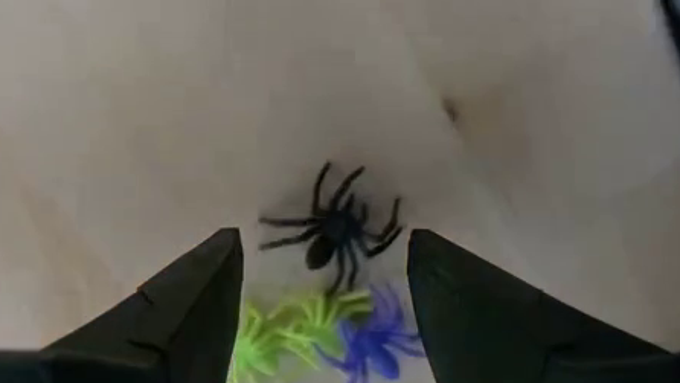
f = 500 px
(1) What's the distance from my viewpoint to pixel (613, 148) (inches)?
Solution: About 5.1 inches
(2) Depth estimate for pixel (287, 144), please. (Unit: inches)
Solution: About 4.4 inches
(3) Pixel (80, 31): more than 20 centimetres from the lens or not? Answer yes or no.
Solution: No
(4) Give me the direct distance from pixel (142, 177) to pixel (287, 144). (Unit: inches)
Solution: About 1.3 inches
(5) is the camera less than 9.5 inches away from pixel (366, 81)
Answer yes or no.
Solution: Yes
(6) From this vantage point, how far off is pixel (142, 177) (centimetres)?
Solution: About 10.9 centimetres
